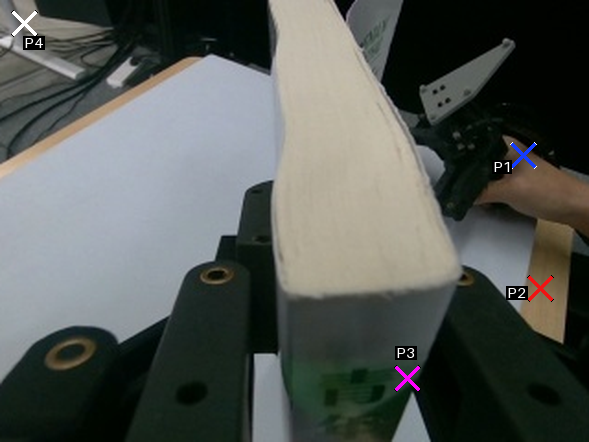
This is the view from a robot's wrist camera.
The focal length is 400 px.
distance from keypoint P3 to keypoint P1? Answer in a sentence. The vector from keypoint P3 to keypoint P1 has a length of 37.9 cm.
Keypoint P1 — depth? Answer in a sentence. From where the picture was taken, keypoint P1 is about 37.8 cm away.
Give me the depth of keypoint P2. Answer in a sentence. Keypoint P2 sits 40.5 cm from the camera.
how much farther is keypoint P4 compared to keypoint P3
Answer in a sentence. The range offset of keypoint P4 beyond keypoint P3 is 191.1 cm.
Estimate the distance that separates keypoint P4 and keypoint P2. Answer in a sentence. A straight line from keypoint P4 to keypoint P2 would be 249.5 cm long.
